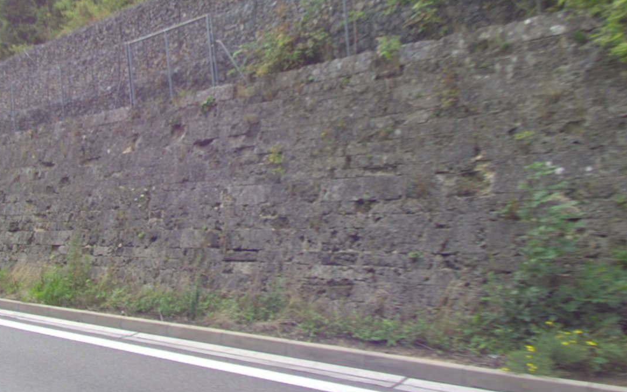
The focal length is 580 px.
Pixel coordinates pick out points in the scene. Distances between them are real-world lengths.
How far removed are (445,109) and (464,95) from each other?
0.89ft

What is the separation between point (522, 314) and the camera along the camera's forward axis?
640 cm

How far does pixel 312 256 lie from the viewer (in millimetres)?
8055

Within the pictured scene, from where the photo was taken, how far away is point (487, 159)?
7.31 meters

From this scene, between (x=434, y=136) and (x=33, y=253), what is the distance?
8754mm

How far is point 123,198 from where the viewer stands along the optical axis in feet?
34.7

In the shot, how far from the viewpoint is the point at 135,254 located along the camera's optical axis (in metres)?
9.98

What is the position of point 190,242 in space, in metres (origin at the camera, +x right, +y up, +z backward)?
(-2.01, -0.74, -9.32)

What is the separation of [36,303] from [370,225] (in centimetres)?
623

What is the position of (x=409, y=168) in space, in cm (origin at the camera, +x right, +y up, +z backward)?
(117, 33, -771)

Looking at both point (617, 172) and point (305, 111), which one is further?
point (305, 111)

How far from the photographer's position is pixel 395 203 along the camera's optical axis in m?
7.67

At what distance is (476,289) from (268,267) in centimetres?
284

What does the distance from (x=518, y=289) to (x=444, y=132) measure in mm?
2124

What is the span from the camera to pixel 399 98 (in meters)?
8.10

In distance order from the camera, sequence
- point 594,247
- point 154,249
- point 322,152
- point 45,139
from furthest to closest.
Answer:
point 45,139 → point 154,249 → point 322,152 → point 594,247

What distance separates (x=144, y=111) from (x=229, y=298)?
14.4 feet

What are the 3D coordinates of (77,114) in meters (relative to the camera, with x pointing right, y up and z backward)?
(-5.71, 1.94, -13.47)

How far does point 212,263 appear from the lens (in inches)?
354

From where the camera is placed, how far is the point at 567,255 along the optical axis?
238 inches

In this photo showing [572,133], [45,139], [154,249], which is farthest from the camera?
[45,139]

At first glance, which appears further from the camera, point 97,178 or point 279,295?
point 97,178

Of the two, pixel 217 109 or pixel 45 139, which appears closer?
pixel 217 109
